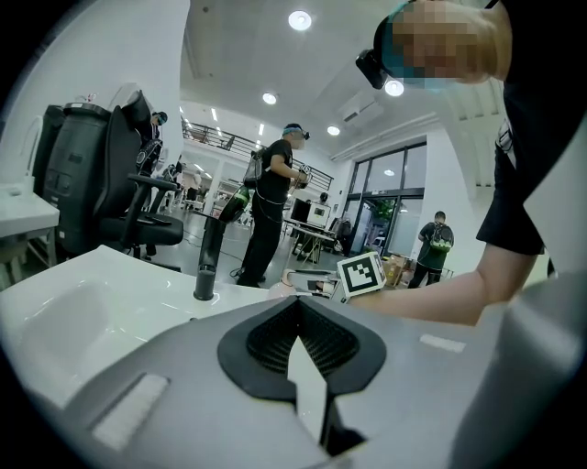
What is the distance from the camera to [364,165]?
17.616 ft

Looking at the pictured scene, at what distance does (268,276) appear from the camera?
1.62 metres

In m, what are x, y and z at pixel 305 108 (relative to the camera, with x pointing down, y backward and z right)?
(-4.841, -4.428, 0.423)

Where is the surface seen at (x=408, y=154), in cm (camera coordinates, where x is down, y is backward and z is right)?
(-258.1, -355.4, 384.6)

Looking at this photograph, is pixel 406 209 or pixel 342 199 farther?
pixel 342 199

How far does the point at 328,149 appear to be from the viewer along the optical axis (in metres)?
6.41

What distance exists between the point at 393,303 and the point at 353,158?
21.910 feet

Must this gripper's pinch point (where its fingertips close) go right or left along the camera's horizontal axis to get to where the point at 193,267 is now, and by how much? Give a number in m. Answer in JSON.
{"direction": "left", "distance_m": 0.995}

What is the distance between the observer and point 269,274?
1681mm

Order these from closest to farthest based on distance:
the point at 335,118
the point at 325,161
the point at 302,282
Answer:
the point at 302,282 < the point at 335,118 < the point at 325,161

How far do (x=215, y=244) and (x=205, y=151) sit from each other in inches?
235.62

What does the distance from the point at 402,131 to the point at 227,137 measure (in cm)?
643.9

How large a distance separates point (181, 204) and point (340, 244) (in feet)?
19.45

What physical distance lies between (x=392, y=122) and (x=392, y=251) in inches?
176.50

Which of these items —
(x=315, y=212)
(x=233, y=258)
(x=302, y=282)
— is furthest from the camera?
(x=315, y=212)

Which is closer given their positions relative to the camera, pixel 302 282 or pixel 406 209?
pixel 302 282

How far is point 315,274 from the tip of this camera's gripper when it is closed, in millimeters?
208

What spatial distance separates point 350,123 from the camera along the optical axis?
14.554 ft

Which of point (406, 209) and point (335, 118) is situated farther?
point (335, 118)

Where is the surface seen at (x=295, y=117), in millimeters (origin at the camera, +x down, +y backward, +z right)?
(-4840, -4969, 25)

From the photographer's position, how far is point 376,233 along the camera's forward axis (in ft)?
14.77

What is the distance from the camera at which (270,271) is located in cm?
177.5

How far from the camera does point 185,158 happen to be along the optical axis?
4.14 metres

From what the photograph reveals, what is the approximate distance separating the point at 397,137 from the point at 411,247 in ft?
12.12

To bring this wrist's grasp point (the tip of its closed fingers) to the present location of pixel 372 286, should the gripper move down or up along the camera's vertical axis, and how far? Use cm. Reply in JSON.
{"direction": "down", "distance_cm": 4.1}

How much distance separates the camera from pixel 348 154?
557.0 cm

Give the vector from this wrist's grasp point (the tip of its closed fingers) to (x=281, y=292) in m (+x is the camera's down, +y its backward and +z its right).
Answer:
(0.096, -0.202, -0.042)
